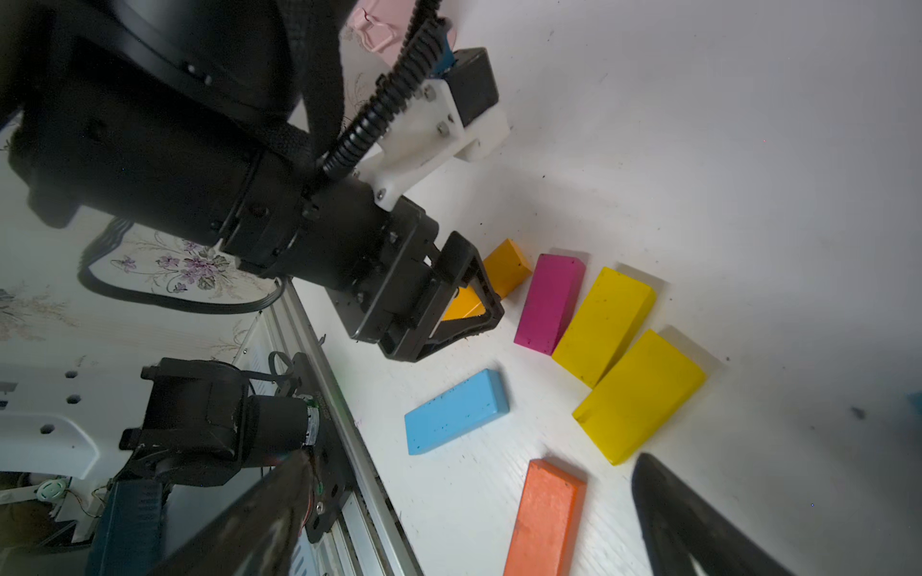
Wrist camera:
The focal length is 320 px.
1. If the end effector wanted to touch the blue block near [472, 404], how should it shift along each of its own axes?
right 5 millimeters, down 78 millimeters, forward 101 millimeters
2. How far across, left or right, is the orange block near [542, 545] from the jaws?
right 41 millimeters
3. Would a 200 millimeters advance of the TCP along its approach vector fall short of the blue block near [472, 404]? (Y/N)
N
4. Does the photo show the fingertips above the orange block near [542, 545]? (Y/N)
Y
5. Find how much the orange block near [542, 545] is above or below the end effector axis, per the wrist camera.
down 100 millimeters
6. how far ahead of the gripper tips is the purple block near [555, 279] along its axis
127 millimeters
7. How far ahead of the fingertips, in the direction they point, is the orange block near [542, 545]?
32 millimeters
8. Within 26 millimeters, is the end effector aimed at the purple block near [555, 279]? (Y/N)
N
